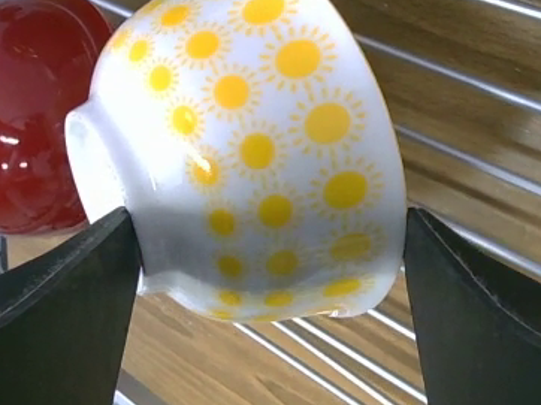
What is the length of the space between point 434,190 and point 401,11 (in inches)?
2.85

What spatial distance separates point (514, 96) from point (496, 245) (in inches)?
2.37

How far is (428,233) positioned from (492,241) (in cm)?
11.8

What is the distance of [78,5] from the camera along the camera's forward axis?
0.794 ft

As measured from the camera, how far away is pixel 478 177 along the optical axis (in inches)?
8.70

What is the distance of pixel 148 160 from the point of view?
5.25 inches

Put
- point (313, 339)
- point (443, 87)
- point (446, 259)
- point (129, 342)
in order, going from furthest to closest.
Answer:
point (129, 342) → point (313, 339) → point (443, 87) → point (446, 259)

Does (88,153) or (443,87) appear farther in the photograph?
(443,87)

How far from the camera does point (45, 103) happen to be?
224mm

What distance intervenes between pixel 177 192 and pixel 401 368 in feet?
0.62

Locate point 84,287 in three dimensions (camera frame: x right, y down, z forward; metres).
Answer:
(-0.034, 0.015, 0.110)

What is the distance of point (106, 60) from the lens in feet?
0.48

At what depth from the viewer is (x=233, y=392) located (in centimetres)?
36.8

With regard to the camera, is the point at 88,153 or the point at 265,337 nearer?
the point at 88,153

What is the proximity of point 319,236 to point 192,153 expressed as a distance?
0.03 m

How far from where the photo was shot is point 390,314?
0.27 metres

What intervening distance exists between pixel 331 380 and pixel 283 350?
0.100 feet

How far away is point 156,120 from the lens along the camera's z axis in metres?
0.13

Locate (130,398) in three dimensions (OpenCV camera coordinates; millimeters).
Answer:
(-56, 78, 244)

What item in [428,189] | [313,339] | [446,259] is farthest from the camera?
[313,339]

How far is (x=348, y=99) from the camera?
0.417ft

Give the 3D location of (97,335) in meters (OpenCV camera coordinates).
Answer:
(-0.034, 0.026, 0.118)

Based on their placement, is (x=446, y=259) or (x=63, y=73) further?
(x=63, y=73)
